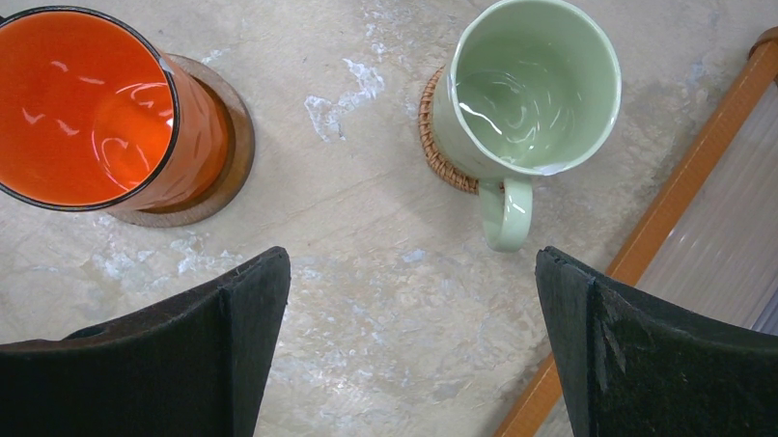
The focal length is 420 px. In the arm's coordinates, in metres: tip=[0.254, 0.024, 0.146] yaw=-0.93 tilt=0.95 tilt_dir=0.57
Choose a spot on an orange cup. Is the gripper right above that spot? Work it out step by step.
Orange cup: at (115, 123)
Where the gripper would land: (394, 245)
Offset right in the picture ≈ -0.169 m
Offset up in the picture ≈ 0.075 m
Picture right, in the arm's axes = (cos(yaw), sin(yaw)) = (cos(-0.93), sin(-0.93)) = (0.598, -0.802)
Picture up, in the arm's axes = (-sin(yaw), cos(yaw)) = (0.802, 0.598)
Move = offset right × picture right + offset up × picture up = -0.169 × (0.598, -0.802) + 0.075 × (0.802, 0.598) = (-0.041, 0.180) m
Target = tip + move = (0.254, 0.024) + (-0.041, 0.180) = (0.213, 0.204) m
Length of the move = √((-0.041)² + 0.180²) = 0.185 m
Lined up (within 0.02 m)? 0.185 ≥ 0.02, so no
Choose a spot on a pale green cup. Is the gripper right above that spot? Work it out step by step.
Pale green cup: at (527, 92)
Where the gripper would land: (394, 245)
Offset right in the picture ≈ 0.087 m
Offset up in the picture ≈ 0.102 m
Picture right, in the arm's axes = (cos(yaw), sin(yaw)) = (cos(-0.93), sin(-0.93)) = (0.598, -0.802)
Picture up, in the arm's axes = (-sin(yaw), cos(yaw)) = (0.802, 0.598)
Move = offset right × picture right + offset up × picture up = 0.087 × (0.598, -0.802) + 0.102 × (0.802, 0.598) = (0.134, -0.009) m
Target = tip + move = (0.254, 0.024) + (0.134, -0.009) = (0.388, 0.015) m
Length of the move = √(0.134² + (-0.009)²) = 0.134 m
Lined up (within 0.02 m)? 0.134 ≥ 0.02, so no
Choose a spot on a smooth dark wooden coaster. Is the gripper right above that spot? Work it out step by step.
Smooth dark wooden coaster: at (188, 212)
Where the gripper would land: (394, 245)
Offset right in the picture ≈ -0.130 m
Offset up in the picture ≈ 0.022 m
Picture right, in the arm's axes = (cos(yaw), sin(yaw)) = (cos(-0.93), sin(-0.93)) = (0.598, -0.802)
Picture up, in the arm's axes = (-sin(yaw), cos(yaw)) = (0.802, 0.598)
Move = offset right × picture right + offset up × picture up = -0.130 × (0.598, -0.802) + 0.022 × (0.802, 0.598) = (-0.060, 0.117) m
Target = tip + move = (0.254, 0.024) + (-0.060, 0.117) = (0.194, 0.141) m
Length of the move = √((-0.060)² + 0.117²) = 0.131 m
Lined up (within 0.02 m)? 0.131 ≥ 0.02, so no
